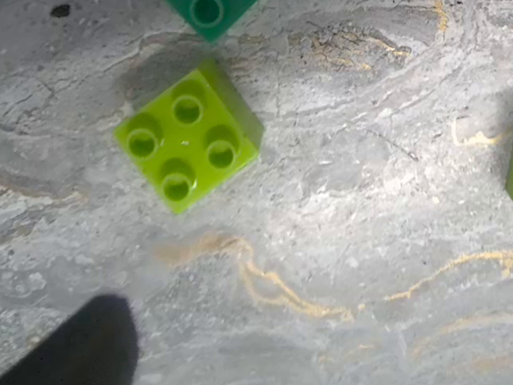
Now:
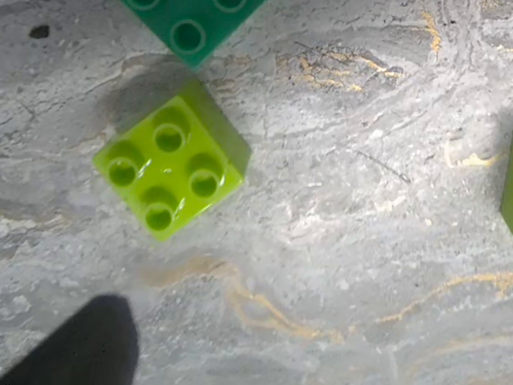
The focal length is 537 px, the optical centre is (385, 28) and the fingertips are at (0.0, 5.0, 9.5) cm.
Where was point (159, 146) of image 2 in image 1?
[178, 118]
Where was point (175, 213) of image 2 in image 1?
[191, 187]
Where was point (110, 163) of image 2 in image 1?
[129, 135]
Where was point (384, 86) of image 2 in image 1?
[393, 65]
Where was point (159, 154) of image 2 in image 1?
[178, 126]
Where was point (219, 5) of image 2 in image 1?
out of view
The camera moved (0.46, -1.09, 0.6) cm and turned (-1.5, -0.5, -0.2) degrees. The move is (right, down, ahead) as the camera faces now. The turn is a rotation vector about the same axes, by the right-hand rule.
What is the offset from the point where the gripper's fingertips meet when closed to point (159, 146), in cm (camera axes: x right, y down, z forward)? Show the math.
In image 1: (178, 118)
Lens distortion: small
Corrected for the turn = (178, 118) rotated by (1.5, 0.5, 0.2) degrees = (184, 103)
Parallax in y = 103 - 146 = -43 px
Pixels from centre = 103 - 28 = 75 px
Depth = (focal length * move down - pixels from centre * move ahead) / parallax = (537 * (-1.09) - 75 * 0.6) / (-43) = (-585.33 - 45) / (-43) = -630.33 / (-43) = 14.7 cm
Right of the camera ≈ -6.2 cm
Down from the camera ≈ 3.0 cm
From the fingertips = (right, down, depth) - fingertips = (-6.2, 3.0, 14.7) - (0.0, 5.0, 9.5) = (-6.2, -2.0, 5.2) cm
Would the fingertips close on that exact spot? no
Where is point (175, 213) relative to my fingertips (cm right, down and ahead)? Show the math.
In image 1: (191, 187)
Lens distortion: small
Corrected for the turn = (191, 187) rotated by (1.5, 0.5, 0.2) degrees = (197, 171)
Parallax in y = 171 - 213 = -42 px
Pixels from centre = 171 - 28 = 143 px
Depth = (focal length * move down - pixels from centre * move ahead) / parallax = (537 * (-1.09) - 143 * 0.6) / (-42) = (-585.33 - 85.8) / (-42) = -671.13 / (-42) = 16.0 cm
Right of the camera ≈ -6.3 cm
Down from the camera ≈ 5.2 cm
From the fingertips = (right, down, depth) - fingertips = (-6.3, 5.2, 16.0) - (0.0, 5.0, 9.5) = (-6.3, 0.2, 6.5) cm
Would the fingertips close on that exact spot? no
